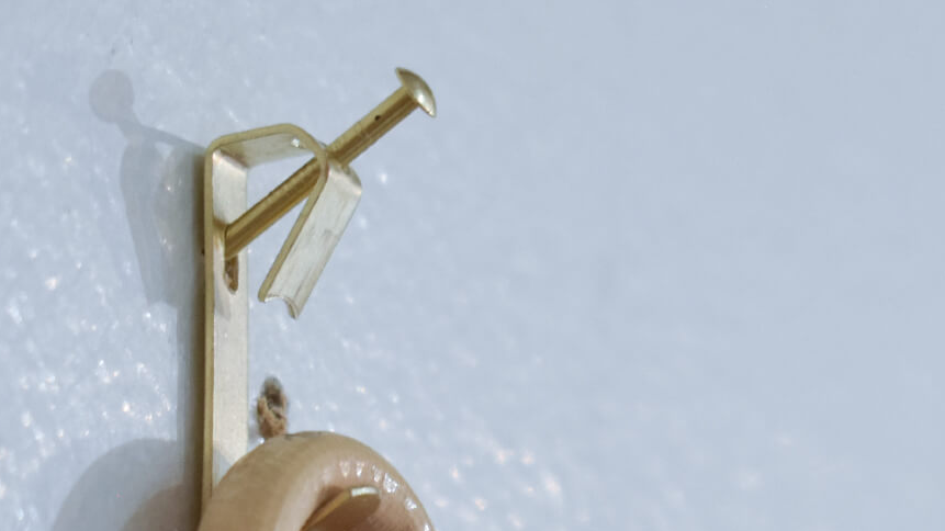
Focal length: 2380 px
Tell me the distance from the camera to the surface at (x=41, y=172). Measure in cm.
16.2
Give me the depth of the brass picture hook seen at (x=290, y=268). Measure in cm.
17.0
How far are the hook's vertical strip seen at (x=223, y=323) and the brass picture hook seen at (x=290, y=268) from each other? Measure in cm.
0.8
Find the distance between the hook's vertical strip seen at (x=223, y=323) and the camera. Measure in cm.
17.4
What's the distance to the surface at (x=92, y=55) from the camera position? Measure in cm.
16.8
